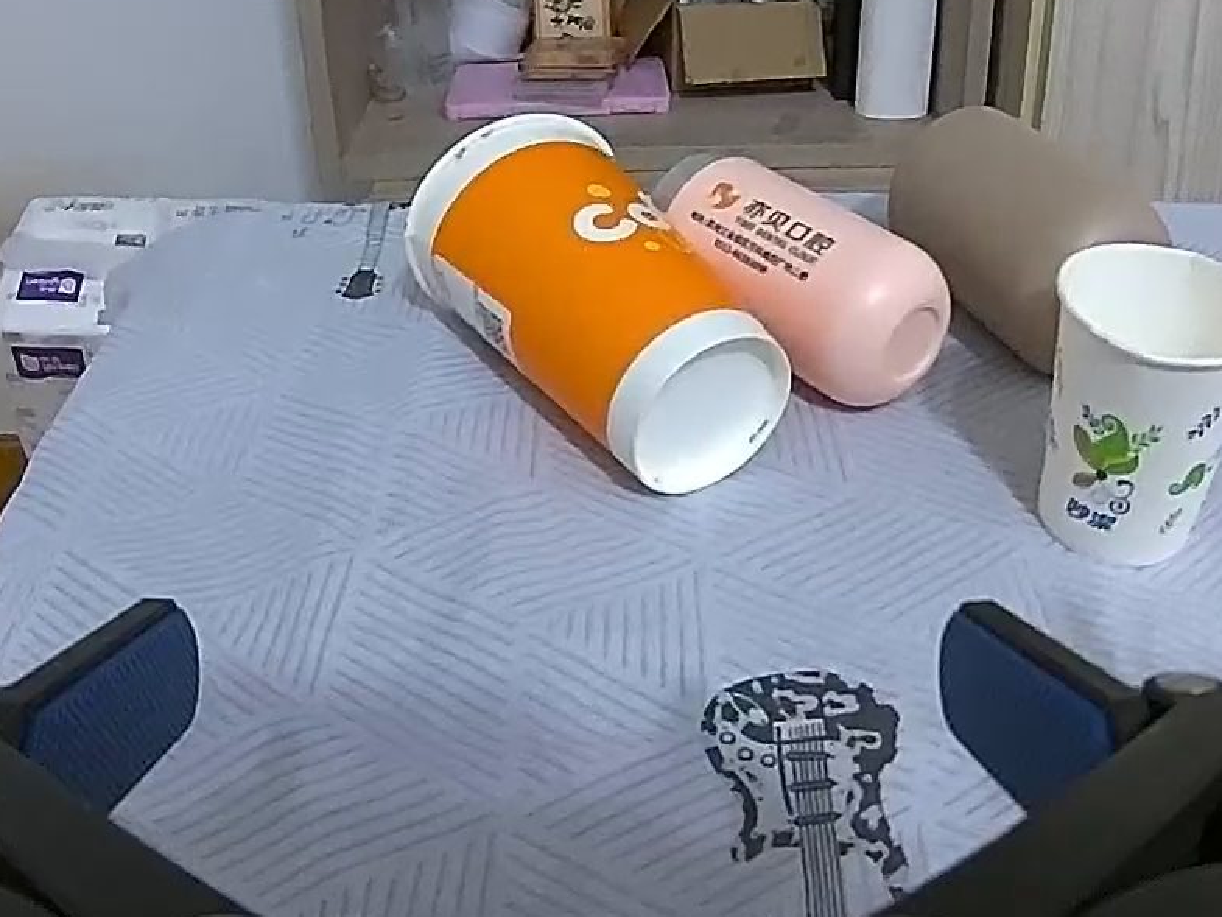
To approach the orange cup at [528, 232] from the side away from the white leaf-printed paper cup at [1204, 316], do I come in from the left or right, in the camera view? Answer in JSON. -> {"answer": "left"}
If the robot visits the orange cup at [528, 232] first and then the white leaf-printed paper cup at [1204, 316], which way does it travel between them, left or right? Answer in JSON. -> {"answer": "right"}
